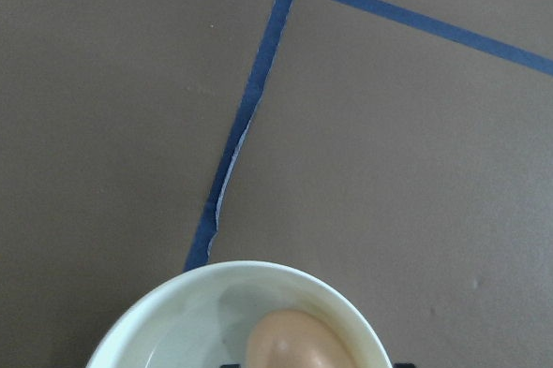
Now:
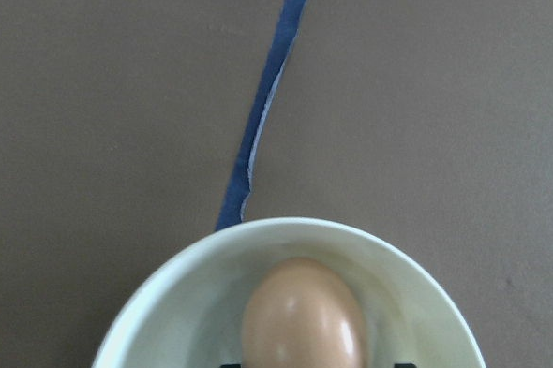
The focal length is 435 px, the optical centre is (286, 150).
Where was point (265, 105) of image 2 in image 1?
[232, 157]
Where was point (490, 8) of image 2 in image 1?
[426, 78]
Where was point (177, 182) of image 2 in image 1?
[154, 222]
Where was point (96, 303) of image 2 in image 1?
[80, 327]
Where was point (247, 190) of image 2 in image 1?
[215, 230]
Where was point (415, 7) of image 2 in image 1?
[363, 75]
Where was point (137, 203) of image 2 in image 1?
[119, 240]
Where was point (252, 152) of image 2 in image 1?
[220, 197]
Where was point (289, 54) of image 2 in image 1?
[254, 113]
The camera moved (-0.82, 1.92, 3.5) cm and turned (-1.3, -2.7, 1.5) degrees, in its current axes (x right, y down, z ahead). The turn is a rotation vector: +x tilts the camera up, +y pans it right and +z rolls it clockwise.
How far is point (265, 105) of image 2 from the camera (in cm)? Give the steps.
In image 1: (232, 157)
Lens distortion: small
With the camera's turn undone = (232, 157) rotated by (1.3, 2.7, -1.5) degrees = (253, 148)
Parallax in y = 148 - 105 = 43 px
Pixels from centre = 148 - 150 = -2 px
Depth = (focal length * move down - pixels from centre * move ahead) / parallax = (435 * 1.92 - (-2) * 3.5) / 43 = (835.2 - (-7)) / 43 = 842.2 / 43 = 19.6 cm
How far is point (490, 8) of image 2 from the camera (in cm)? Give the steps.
In image 1: (426, 78)
Lens distortion: small
With the camera's turn undone = (426, 78) rotated by (1.3, 2.7, -1.5) degrees = (448, 63)
Parallax in y = 63 - 8 = 55 px
Pixels from centre = 63 - 150 = -87 px
Depth = (focal length * move down - pixels from centre * move ahead) / parallax = (435 * 1.92 - (-87) * 3.5) / 55 = (835.2 - (-304.5)) / 55 = 1139.7 / 55 = 20.7 cm
